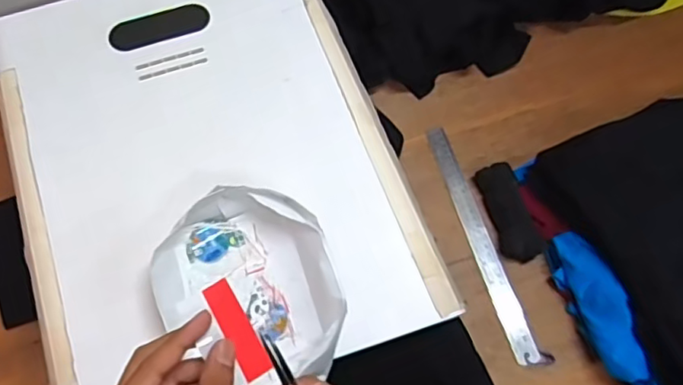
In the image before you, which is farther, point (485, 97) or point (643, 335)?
point (485, 97)

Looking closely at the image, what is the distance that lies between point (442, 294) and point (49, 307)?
1.275 ft

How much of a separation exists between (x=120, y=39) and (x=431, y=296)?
45.2 cm

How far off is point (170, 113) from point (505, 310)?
18.82 inches

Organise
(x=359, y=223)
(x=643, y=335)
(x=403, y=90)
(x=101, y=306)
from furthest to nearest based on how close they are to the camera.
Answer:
(x=403, y=90), (x=643, y=335), (x=359, y=223), (x=101, y=306)

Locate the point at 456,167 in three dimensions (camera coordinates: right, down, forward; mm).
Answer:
(154, -36, 843)

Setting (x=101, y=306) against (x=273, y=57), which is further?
(x=273, y=57)

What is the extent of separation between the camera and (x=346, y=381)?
0.664 metres

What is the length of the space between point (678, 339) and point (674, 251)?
112 millimetres

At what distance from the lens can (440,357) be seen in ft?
2.256

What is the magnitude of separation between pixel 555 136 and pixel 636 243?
0.197m

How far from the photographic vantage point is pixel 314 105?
654 millimetres

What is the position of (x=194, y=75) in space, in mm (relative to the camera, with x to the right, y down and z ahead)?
(-170, -136, 655)

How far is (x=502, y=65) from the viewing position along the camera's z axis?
905 millimetres

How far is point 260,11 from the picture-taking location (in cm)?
68.9

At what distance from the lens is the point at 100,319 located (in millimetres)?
550

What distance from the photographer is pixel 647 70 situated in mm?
948

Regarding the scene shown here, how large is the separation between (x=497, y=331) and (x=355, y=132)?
316mm

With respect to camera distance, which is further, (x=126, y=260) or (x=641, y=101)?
(x=641, y=101)

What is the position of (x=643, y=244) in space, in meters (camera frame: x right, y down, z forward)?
(0.346, 0.059, 0.752)

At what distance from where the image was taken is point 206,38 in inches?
26.45

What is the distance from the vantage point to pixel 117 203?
59.2 cm

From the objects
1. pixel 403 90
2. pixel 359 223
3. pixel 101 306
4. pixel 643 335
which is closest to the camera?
pixel 101 306
